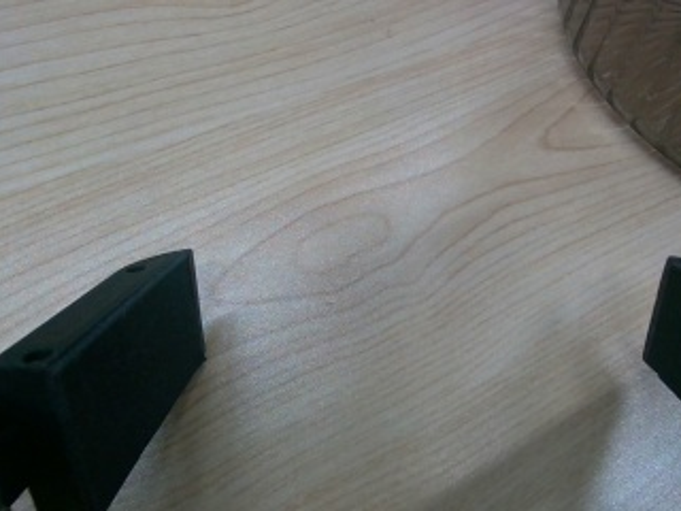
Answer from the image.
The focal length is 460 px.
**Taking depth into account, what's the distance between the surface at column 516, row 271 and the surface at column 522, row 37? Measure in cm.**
Roughly 8.9 centimetres

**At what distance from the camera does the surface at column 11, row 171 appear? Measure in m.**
Roughly 0.120 metres

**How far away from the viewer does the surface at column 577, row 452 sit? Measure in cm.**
Roughly 8.8 centimetres

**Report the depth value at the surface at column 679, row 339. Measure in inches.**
Roughly 3.0 inches

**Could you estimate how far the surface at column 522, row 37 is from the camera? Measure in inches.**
Roughly 5.8 inches

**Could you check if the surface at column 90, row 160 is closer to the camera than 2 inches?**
No

